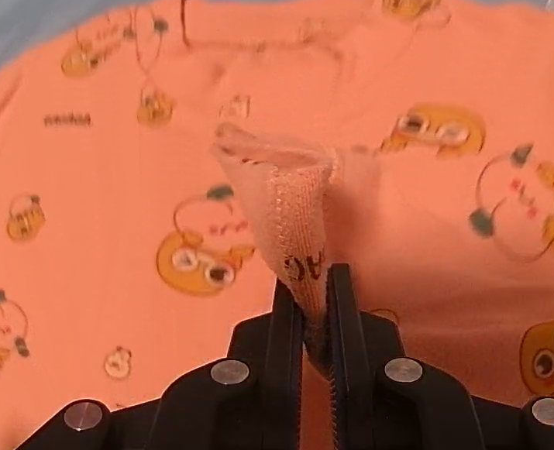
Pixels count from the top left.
Of the point at (38, 316) and the point at (512, 261), the shallower in depth is the point at (512, 261).
Behind the point at (531, 253), at a greater camera distance, sits the point at (475, 81), by 2.7 cm.
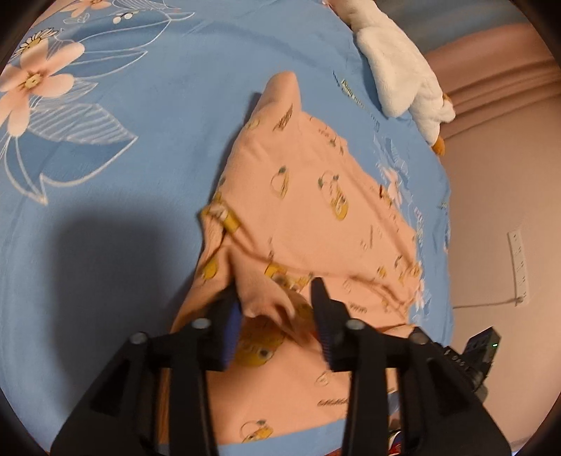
Of the point at (140, 113) and the point at (419, 276), the shallower in depth is the point at (140, 113).
Behind the point at (148, 163), at a greater camera distance, sits the point at (369, 254), by 12.7 cm.
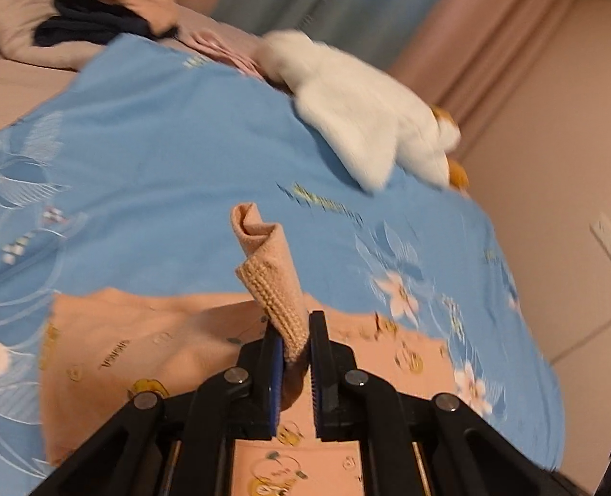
Of the point at (127, 78) and the point at (269, 83), the shallower in depth is the point at (127, 78).
Behind the point at (61, 215), at a greater camera distance, sits the point at (170, 151), by 14.4 cm.
